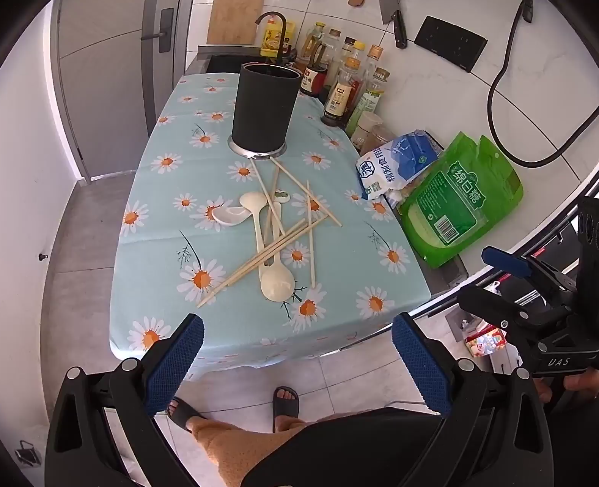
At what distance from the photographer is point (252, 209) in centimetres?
33.3

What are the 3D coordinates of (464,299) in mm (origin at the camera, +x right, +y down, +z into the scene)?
(111, 36, 125)

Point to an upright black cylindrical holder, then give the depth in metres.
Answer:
(265, 107), 0.338 metres

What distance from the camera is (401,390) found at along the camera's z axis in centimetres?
107.3

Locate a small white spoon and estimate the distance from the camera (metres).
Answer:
(228,216), 0.309 metres

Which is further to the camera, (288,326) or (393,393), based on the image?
(393,393)

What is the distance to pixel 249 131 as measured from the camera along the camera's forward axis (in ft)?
1.245

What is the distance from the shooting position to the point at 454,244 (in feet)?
1.089

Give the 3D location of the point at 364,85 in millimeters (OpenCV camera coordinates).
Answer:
(160, -393, 472)

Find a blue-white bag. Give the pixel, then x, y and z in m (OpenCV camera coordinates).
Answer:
[396,167], at (0.189, -0.149, 0.413)

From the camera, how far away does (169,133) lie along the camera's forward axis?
0.410m

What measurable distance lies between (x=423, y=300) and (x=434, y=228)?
4.79 inches

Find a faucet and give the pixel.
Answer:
[283, 34]

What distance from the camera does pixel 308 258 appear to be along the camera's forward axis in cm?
32.4

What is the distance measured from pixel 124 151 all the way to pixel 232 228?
1.585 m

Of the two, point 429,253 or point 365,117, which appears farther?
point 365,117

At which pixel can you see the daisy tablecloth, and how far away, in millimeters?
[347,270], 330 millimeters

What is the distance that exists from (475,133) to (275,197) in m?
0.368

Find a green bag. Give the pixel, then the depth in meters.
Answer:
(457, 201), 0.313 meters

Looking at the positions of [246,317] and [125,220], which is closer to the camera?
[246,317]

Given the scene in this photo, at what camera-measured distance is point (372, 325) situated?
33.3 cm

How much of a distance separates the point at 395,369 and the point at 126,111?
2.266 metres

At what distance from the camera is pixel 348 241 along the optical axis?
0.359m
